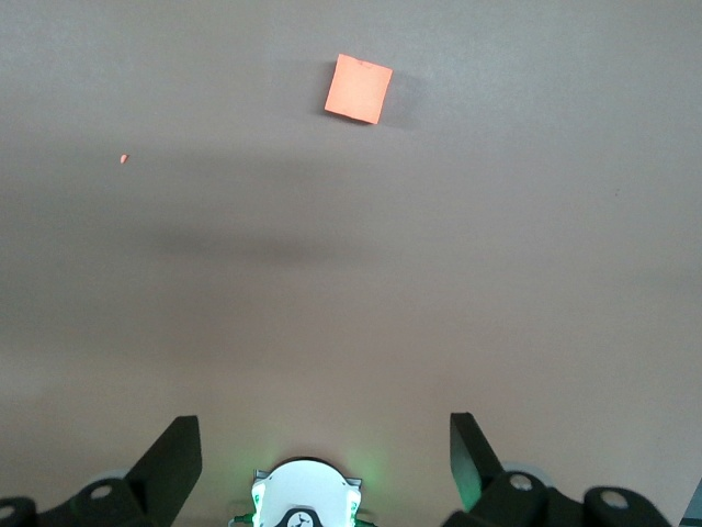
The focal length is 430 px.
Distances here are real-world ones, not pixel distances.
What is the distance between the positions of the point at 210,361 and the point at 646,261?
663 mm

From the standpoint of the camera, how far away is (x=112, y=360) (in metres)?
0.666

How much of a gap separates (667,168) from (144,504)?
0.668 meters

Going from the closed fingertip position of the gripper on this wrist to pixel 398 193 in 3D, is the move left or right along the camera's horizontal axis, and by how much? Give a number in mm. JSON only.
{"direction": "right", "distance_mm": 71}

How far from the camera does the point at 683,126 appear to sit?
20.93 inches

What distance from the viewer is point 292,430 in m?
0.711

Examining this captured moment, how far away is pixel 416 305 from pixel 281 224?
227 millimetres

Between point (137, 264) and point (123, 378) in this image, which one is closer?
point (137, 264)

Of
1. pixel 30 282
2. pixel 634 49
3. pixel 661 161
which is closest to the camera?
pixel 634 49

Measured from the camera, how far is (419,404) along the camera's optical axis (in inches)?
27.10

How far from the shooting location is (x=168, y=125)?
1.766 ft

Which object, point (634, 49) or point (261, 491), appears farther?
point (261, 491)

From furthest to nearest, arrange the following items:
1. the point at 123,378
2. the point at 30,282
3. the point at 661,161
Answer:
1. the point at 123,378
2. the point at 30,282
3. the point at 661,161

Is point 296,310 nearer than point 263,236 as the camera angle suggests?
No

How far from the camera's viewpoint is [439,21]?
49.4 centimetres

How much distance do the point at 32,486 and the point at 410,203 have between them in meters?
0.842

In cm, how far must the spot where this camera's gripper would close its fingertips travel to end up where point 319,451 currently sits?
62.2

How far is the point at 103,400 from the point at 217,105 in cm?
51.3

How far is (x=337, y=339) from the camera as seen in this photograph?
647 millimetres

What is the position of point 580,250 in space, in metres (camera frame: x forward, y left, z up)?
(0.592, -0.318, 0.020)

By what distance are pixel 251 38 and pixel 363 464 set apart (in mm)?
674

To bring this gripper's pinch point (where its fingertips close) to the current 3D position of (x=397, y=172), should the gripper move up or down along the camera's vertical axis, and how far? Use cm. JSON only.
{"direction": "up", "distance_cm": 18.1}

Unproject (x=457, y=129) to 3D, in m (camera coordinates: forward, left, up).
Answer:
(0.536, -0.132, 0.172)

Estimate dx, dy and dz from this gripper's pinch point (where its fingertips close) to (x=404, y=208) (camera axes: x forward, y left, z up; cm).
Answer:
(41.0, -7.9, 13.7)

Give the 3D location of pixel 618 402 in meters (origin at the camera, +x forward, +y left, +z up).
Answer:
(0.682, -0.429, -0.222)

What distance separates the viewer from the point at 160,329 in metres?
0.644

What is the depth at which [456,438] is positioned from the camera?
0.452 feet
